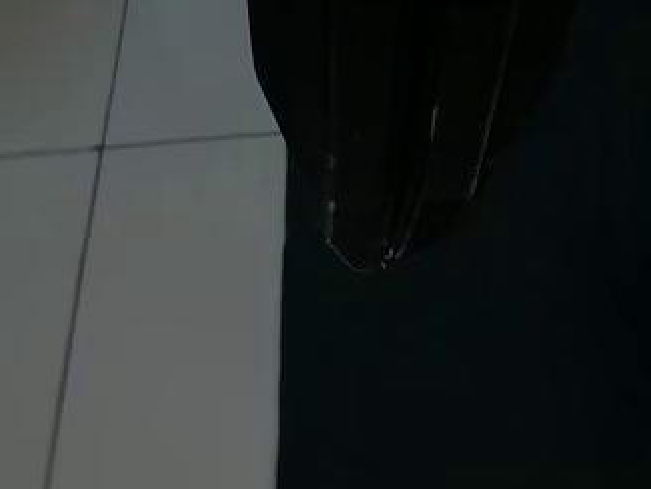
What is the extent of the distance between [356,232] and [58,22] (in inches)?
34.91

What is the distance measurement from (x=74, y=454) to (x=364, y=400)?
235 millimetres

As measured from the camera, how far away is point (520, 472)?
0.560 m

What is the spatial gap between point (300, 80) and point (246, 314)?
1.961 ft

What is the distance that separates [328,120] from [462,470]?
1.736 ft

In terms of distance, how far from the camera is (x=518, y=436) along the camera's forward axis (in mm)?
576

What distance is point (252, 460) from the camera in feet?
1.942

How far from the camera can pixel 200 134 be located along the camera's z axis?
788mm

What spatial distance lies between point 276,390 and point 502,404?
0.175 m

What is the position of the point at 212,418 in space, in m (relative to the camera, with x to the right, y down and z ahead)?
(-0.089, 0.137, 0.616)

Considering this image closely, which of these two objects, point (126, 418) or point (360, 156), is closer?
point (360, 156)

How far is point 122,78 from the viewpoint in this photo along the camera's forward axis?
0.841 meters

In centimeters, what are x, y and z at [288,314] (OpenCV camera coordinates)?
(-3.1, 5.9, 65.9)

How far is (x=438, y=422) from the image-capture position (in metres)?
0.589

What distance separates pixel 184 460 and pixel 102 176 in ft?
1.012

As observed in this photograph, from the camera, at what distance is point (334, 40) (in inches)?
2.81

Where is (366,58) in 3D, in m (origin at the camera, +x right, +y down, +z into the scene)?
(0.004, -0.016, 0.072)

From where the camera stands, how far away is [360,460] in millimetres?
581

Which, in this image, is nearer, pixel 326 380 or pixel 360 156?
pixel 360 156

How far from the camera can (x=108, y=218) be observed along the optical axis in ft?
2.446
